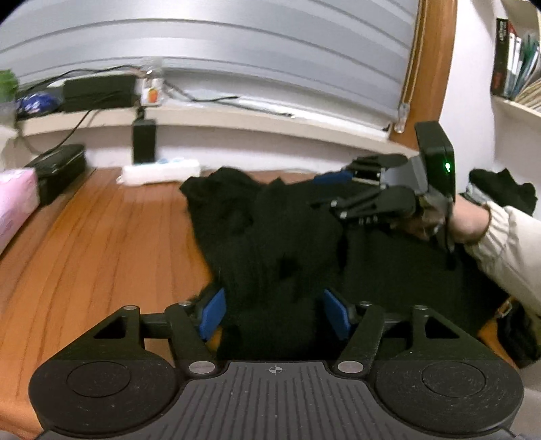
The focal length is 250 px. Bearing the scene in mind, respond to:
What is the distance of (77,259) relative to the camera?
0.178 meters

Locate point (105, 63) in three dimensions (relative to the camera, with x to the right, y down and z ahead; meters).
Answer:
(-0.323, -0.314, 0.310)

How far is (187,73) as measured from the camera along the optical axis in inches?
16.03

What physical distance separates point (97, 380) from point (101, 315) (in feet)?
0.422

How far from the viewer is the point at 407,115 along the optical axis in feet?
1.973

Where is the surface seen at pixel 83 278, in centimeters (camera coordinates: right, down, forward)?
(-16.5, 3.9, 16.4)

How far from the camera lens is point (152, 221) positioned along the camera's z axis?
26.2 cm

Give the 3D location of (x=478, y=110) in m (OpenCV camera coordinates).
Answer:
(0.798, -0.483, 0.687)

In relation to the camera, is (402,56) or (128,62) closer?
(128,62)

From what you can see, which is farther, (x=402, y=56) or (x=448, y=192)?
(x=402, y=56)

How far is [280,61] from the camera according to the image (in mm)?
455

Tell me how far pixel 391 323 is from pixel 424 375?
3.9cm

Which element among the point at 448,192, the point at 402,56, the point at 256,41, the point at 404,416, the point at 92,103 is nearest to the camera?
the point at 404,416

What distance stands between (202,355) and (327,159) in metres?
0.546

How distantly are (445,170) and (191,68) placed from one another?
454mm

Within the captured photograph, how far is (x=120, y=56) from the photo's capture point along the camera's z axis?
318mm

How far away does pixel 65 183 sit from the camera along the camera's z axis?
0.871 feet

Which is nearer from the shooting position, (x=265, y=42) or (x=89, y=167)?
(x=89, y=167)

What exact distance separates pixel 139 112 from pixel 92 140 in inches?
4.82

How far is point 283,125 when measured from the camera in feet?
1.412

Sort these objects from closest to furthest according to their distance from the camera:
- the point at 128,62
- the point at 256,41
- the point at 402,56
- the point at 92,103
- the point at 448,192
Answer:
the point at 448,192 → the point at 92,103 → the point at 128,62 → the point at 256,41 → the point at 402,56

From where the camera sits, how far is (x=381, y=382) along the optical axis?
5.1cm

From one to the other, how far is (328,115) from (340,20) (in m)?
0.262
